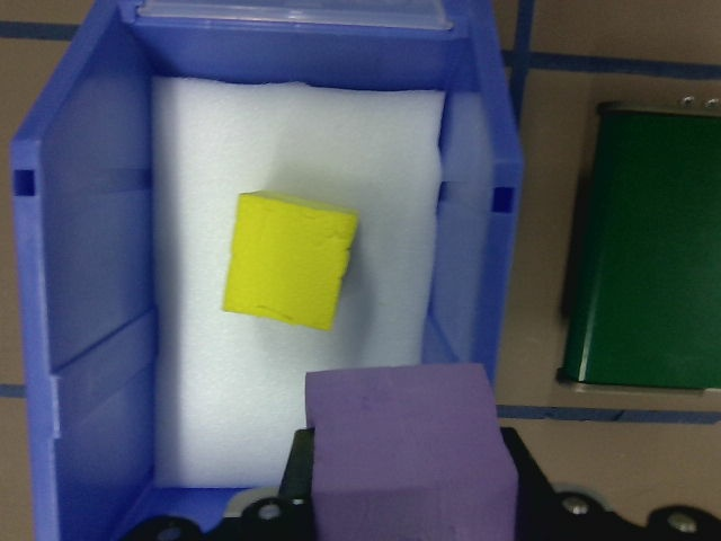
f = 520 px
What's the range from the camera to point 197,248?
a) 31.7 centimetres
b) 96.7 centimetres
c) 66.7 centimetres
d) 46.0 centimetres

a

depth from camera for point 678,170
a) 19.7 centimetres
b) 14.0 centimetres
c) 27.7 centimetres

c

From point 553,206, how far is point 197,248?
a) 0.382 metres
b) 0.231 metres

b

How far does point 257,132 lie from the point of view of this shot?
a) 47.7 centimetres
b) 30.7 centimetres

b

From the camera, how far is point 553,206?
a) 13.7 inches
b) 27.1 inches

a

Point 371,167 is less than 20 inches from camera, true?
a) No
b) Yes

b

